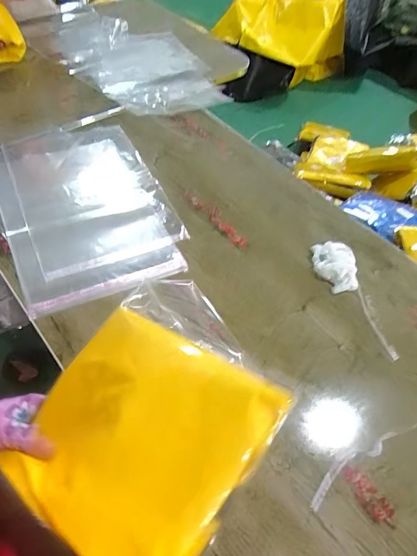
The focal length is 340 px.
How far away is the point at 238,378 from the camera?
0.287 meters

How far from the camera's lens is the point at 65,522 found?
8.79 inches

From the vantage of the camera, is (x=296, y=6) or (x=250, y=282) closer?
(x=250, y=282)

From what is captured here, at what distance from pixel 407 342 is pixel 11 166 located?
0.795m

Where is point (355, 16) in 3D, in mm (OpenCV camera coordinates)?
(715, -1281, 2067)

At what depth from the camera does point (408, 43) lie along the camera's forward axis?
2250 millimetres

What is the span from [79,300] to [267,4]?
2192mm

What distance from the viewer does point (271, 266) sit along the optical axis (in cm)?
60.9

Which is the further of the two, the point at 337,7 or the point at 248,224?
the point at 337,7

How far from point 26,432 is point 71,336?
0.615 ft

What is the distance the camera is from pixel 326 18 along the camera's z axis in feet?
6.681

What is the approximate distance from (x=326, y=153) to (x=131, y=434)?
1580 mm

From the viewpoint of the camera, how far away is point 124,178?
71.1cm

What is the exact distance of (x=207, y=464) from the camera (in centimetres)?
24.6

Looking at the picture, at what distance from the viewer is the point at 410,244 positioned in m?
0.906

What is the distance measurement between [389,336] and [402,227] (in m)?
0.497

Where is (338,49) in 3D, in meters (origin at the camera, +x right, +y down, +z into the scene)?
(0.669, -1.191, 2.162)

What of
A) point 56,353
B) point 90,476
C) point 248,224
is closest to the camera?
point 90,476

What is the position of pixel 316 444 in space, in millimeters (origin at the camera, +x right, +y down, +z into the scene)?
(137, 218, 423)

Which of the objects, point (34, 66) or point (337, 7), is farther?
point (337, 7)

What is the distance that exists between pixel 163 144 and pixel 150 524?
2.526 ft

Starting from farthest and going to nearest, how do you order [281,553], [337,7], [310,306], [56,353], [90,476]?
1. [337,7]
2. [310,306]
3. [56,353]
4. [281,553]
5. [90,476]

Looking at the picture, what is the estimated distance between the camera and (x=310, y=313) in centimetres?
55.4
